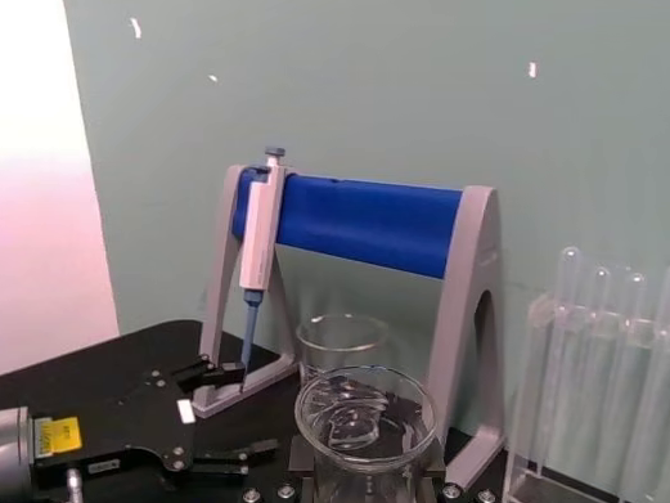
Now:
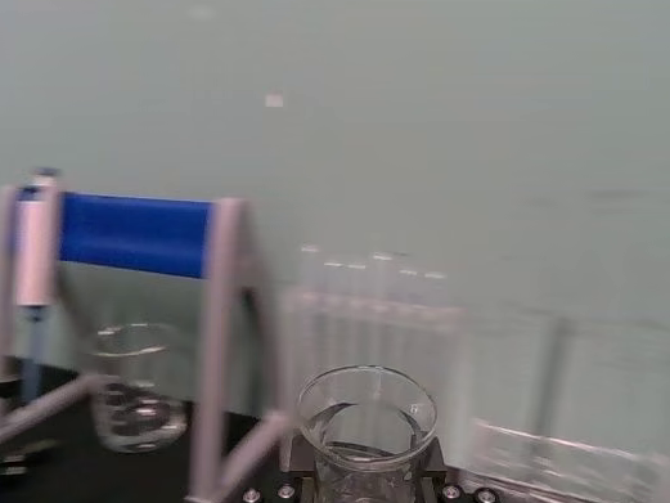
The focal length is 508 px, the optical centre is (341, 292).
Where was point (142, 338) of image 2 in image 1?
[346, 331]
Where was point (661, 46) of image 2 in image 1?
out of view
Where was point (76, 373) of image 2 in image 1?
[279, 355]
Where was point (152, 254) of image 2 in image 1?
[380, 244]
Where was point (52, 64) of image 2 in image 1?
[283, 42]
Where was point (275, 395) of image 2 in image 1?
[491, 413]
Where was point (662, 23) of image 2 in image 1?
out of view
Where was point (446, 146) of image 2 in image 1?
out of view
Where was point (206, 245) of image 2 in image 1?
[446, 239]
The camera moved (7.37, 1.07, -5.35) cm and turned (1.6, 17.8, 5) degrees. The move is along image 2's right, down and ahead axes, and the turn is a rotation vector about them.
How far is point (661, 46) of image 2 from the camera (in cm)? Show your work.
Match in image 1: out of view, so can't triangulate
Estimated depth ≈ 36.1 cm
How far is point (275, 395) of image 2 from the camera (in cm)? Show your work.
Match in image 1: (491, 413)
Lens distortion: small
Without the rotation = (491, 413) rotated by (-1.6, -17.8, -5) degrees = (340, 416)
Shift in x = 340 − 275 = 65 px
Pixels from centre = 340 − 341 = -1 px
Depth = (focal length × move right − pixels from centre × move ahead) ÷ shift = (508 × 7.37 − (-1) × (-5.35)) ÷ 65 = (3743.96 − 5.35) ÷ 65 = 3738.61 ÷ 65 = 57.5 cm
